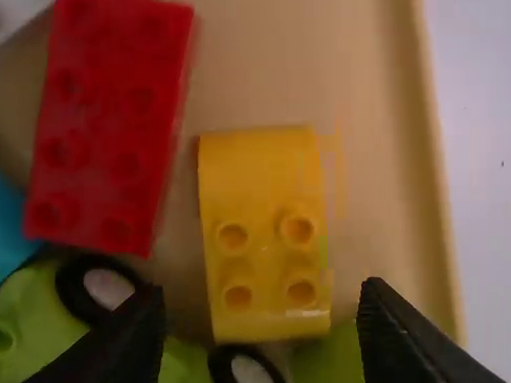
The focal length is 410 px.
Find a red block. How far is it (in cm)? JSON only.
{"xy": [106, 115], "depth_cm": 9.9}
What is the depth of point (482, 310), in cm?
13.7
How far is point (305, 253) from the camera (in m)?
0.107
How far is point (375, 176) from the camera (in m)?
0.126
